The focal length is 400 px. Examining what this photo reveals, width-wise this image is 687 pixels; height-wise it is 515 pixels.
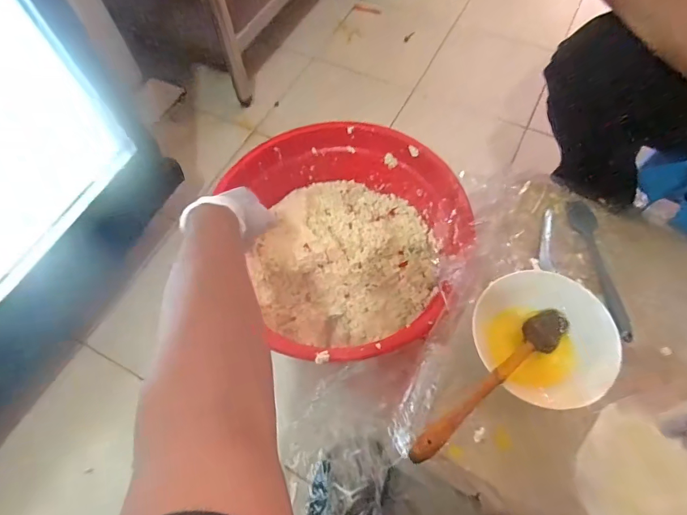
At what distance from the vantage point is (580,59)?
1.790 ft

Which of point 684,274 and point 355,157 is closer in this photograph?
point 684,274

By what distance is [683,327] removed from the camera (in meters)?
0.496

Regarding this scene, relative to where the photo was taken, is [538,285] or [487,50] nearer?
[538,285]

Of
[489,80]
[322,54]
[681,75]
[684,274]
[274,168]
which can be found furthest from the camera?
[322,54]

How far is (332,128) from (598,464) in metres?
0.632

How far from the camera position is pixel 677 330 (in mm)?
493

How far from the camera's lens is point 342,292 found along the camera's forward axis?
0.758 m

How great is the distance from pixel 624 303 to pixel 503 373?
0.208 m

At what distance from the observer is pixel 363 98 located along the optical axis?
3.540 feet

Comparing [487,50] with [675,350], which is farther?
[487,50]

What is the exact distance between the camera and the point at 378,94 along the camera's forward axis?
1.077 m

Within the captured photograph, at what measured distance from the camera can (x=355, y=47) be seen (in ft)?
3.734

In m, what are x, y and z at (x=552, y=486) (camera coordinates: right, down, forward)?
(0.221, 0.243, 0.426)

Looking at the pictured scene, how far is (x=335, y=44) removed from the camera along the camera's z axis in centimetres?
115.6

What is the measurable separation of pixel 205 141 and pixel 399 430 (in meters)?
0.826

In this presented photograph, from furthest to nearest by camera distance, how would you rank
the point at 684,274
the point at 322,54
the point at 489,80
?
the point at 322,54
the point at 489,80
the point at 684,274

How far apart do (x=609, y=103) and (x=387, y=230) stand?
1.306 ft

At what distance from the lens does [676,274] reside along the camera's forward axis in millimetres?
518

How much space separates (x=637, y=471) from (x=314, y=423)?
0.408 metres

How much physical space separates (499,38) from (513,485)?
1036mm

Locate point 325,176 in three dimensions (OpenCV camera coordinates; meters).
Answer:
(-0.037, -0.163, 0.810)

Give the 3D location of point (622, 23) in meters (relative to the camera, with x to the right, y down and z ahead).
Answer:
(0.333, -0.280, 0.481)
